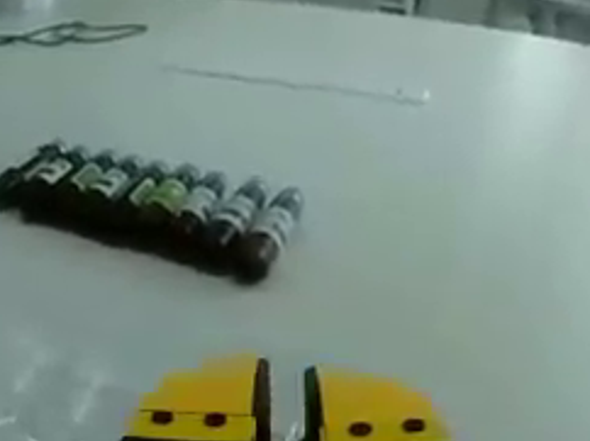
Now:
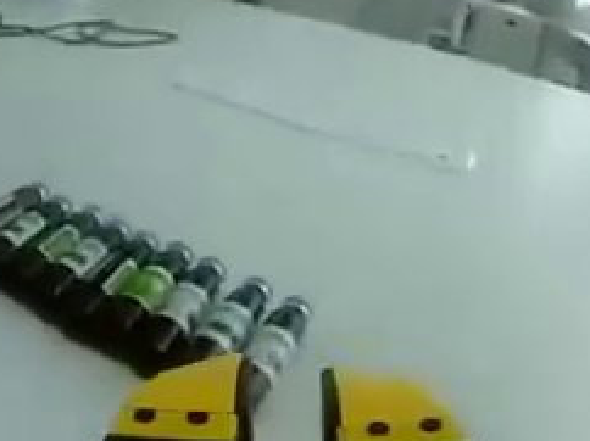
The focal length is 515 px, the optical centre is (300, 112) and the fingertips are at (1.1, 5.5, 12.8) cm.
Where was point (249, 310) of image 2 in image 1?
[253, 200]
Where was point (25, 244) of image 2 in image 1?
[59, 181]
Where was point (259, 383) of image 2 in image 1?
[269, 247]
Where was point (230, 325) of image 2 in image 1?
[239, 210]
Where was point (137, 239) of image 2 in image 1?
[150, 166]
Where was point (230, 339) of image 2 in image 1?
[240, 220]
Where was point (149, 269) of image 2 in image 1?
[166, 182]
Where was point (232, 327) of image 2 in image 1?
[241, 212]
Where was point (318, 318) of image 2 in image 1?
[309, 211]
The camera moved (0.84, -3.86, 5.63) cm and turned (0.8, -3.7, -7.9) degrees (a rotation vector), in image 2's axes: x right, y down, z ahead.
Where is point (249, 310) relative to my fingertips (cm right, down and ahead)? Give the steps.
Match in image 1: (253, 200)
Lens distortion: too large to triangulate
Depth by eye ~ 21.2 cm
Right of the camera ~ -2.2 cm
Down from the camera ~ 8.7 cm
From the fingertips = (right, down, depth) - fingertips = (-2.2, 8.7, 21.2) - (1.1, 5.5, 12.8) = (-3.3, 3.2, 8.4) cm
Between the fingers? no
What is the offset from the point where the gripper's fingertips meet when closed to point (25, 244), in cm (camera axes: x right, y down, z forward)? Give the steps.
Match in image 1: (59, 181)
Lens distortion: too large to triangulate
Depth by eye ~ 21.5 cm
Right of the camera ~ -13.1 cm
Down from the camera ~ 6.4 cm
From the fingertips = (right, down, depth) - fingertips = (-13.1, 6.4, 21.5) - (1.1, 5.5, 12.8) = (-14.2, 0.9, 8.7) cm
Between the fingers? no
